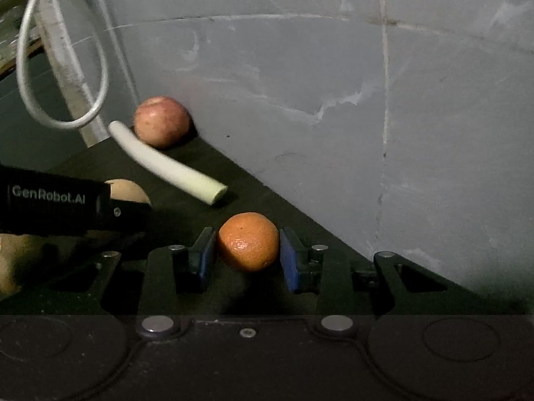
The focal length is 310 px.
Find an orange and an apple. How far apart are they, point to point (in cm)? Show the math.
Orange: at (249, 241), depth ≈ 14.1 cm
Apple: at (162, 122), depth ≈ 33.4 cm
Offset across the image ≈ 12.6 cm
Depth offset = 33.4 - 14.1 = 19.3 cm
Total distance = √(offset across the image² + depth offset²) = √(12.6² + 19.3²) = 23.0 cm
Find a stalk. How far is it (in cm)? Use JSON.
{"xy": [167, 168], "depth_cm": 27.8}
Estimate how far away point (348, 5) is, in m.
0.12
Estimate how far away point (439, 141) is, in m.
0.11
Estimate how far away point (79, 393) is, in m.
0.03
